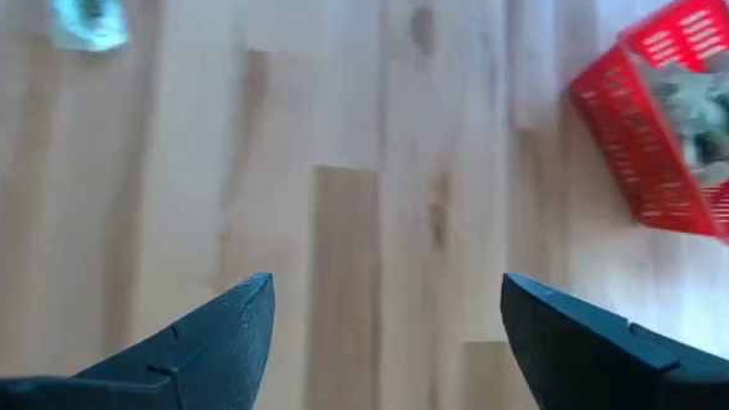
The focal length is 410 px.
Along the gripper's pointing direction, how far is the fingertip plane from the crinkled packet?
About 4.6 inches
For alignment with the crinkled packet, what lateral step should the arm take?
5.5 inches to the left
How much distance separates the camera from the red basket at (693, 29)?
About 11.4 inches
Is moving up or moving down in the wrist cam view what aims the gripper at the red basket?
Up
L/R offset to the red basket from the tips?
9.1 inches to the right
